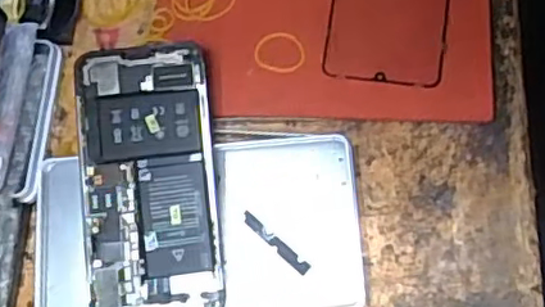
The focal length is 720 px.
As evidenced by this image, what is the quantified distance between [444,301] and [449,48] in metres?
0.145

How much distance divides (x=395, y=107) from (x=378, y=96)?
0.037 feet

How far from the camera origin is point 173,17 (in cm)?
44.3

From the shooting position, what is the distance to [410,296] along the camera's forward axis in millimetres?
392

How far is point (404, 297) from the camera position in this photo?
392 mm

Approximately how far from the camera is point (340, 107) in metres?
0.423

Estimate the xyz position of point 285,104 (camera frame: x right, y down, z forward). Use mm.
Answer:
(8, -29, 424)

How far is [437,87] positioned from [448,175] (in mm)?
52

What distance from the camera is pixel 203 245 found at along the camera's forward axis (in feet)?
1.318

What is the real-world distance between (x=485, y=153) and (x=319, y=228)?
10.3cm

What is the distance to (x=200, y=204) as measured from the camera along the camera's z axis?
0.404 metres

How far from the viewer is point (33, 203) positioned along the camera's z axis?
42.7 cm

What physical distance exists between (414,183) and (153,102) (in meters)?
0.156

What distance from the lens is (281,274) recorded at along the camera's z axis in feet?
1.321

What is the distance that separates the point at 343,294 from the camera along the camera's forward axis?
1.300ft

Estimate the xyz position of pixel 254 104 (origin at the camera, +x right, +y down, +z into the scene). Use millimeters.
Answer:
(-11, -29, 424)

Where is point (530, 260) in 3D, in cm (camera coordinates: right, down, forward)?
(14.0, 5.8, 39.0)

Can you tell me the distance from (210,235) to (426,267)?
120 mm
